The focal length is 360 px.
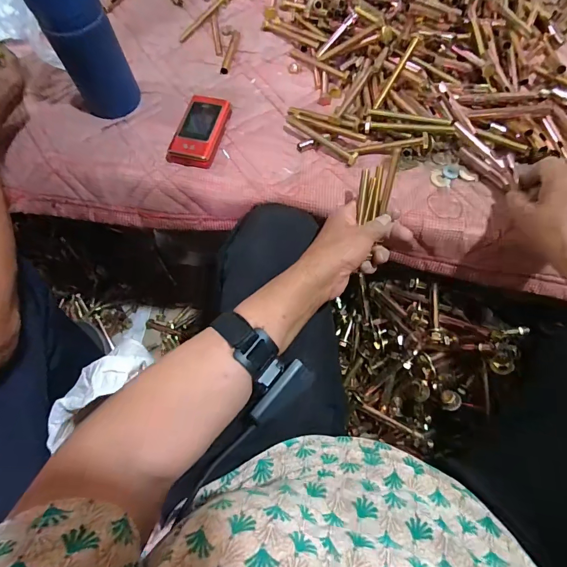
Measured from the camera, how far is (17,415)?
1.431 ft

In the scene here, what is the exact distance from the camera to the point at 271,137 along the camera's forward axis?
483 millimetres

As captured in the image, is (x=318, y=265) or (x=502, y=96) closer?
(x=318, y=265)

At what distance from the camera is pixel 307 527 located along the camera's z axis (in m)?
0.251

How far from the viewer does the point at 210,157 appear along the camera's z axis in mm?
467

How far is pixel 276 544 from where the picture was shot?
0.739 feet

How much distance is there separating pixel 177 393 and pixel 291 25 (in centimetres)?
56.7

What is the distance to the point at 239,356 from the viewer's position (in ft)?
1.049

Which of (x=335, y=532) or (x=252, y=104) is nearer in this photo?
(x=335, y=532)

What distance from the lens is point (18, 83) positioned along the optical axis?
1.413 ft

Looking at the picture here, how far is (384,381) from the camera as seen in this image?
521 millimetres

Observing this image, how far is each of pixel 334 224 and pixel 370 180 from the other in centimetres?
7.2

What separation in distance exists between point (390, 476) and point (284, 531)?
13.9cm

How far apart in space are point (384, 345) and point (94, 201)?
45.2 cm

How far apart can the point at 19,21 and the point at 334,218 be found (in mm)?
600

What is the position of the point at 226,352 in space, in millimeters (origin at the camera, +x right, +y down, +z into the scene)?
(-49, 60, 317)

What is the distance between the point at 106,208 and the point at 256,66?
1.001ft

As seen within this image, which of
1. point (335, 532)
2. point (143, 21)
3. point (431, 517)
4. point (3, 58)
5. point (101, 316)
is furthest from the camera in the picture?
point (101, 316)

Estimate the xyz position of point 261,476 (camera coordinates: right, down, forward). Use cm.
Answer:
(-2.0, 17.7, 33.4)

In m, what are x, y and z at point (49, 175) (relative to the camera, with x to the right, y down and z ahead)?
(-0.317, -0.147, 0.494)

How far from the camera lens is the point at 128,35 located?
22.43 inches

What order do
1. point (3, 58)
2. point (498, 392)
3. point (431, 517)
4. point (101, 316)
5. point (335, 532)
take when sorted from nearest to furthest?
point (335, 532), point (431, 517), point (3, 58), point (498, 392), point (101, 316)

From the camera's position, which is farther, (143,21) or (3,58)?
(143,21)
